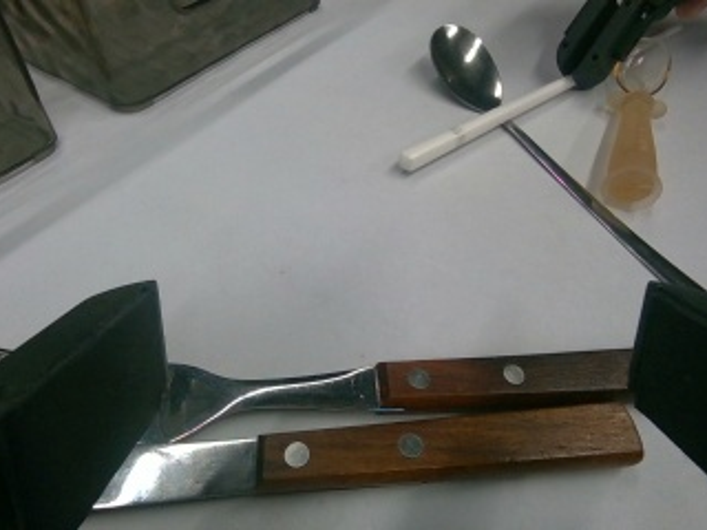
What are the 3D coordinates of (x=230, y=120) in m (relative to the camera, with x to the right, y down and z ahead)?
(-0.054, -0.063, 0.209)

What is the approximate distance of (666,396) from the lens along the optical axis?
7.7cm

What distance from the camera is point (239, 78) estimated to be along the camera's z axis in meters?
0.230

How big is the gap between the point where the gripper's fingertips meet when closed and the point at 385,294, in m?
0.044

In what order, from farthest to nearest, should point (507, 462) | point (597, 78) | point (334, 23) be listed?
point (334, 23) > point (597, 78) > point (507, 462)

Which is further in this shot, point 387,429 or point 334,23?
point 334,23

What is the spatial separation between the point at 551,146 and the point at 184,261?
166 mm

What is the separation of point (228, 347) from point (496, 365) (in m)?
0.076

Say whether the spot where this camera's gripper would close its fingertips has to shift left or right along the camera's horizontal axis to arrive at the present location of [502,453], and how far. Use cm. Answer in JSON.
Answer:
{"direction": "right", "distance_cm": 2.7}

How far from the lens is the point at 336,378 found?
0.434 ft

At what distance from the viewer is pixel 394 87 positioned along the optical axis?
237mm

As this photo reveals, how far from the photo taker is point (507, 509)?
119 millimetres

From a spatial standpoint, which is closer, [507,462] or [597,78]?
[507,462]

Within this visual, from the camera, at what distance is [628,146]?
197 millimetres

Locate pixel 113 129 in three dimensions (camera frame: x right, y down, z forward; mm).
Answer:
(-100, -57, 198)

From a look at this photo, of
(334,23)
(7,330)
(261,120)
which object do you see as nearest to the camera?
(7,330)

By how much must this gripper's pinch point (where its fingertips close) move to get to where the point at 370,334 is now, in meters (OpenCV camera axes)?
(-0.005, 0.014, 0.034)

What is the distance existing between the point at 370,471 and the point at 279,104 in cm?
16.7

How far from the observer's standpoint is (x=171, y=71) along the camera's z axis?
0.211m

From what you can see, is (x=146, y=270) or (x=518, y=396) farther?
(x=146, y=270)

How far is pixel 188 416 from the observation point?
0.123m

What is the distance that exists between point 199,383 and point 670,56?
0.324 metres

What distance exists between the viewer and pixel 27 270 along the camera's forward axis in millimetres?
151

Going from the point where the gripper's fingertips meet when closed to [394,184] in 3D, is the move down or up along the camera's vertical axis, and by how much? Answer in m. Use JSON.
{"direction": "up", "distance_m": 0.040}

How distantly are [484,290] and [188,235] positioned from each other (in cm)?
10.3

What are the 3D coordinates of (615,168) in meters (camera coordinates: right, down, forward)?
(0.105, -0.039, 0.192)
